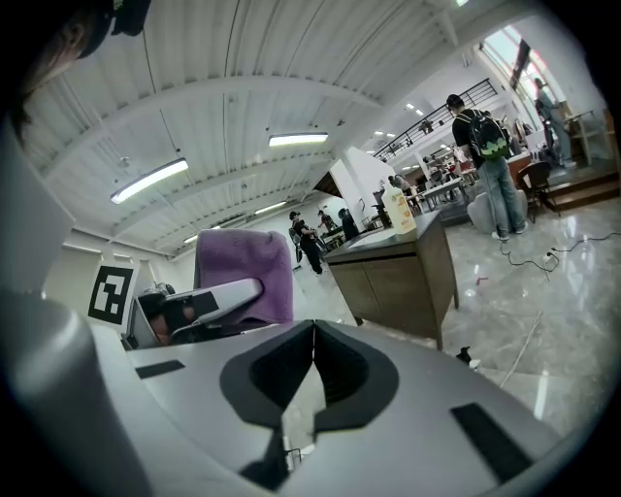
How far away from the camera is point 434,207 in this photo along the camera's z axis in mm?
2389

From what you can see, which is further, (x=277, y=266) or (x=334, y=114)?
(x=334, y=114)

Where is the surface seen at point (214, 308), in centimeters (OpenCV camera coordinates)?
(-9.8, 5.8, 12.3)

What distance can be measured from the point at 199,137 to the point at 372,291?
2784mm

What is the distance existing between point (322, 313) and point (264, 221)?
4073 millimetres

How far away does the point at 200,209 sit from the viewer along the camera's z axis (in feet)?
10.45

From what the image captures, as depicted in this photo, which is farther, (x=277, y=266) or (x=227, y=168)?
(x=227, y=168)

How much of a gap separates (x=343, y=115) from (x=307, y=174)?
2.39 meters

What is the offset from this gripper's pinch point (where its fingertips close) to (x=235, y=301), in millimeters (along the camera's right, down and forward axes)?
(-75, 1, 30)

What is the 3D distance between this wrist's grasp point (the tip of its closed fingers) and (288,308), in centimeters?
6.7

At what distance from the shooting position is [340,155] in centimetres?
359.0

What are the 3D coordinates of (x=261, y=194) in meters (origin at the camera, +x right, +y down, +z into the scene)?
(-1.733, -1.808, 4.479)

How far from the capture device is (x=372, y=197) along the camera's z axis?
3603 millimetres

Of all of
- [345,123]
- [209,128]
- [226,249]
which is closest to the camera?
[226,249]

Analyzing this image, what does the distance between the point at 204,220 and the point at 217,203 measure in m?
0.81

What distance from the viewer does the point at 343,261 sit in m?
1.08

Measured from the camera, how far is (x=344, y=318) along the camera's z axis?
153.0cm

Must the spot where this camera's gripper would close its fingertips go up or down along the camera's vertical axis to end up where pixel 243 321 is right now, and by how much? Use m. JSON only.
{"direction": "down", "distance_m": 0.028}

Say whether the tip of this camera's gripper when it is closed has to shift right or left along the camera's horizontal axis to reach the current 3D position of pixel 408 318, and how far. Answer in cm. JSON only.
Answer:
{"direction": "right", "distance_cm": 58.9}

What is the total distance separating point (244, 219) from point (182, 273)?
2680mm

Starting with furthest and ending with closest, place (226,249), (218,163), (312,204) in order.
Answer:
(312,204), (218,163), (226,249)

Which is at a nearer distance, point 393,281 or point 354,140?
point 393,281

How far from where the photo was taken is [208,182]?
2.41 m

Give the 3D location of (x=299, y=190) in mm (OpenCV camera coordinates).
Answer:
(-549, -2159, 5121)

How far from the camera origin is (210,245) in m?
0.15

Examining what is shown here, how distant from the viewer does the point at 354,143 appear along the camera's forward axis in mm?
3204

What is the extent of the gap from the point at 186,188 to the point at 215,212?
1.70 metres
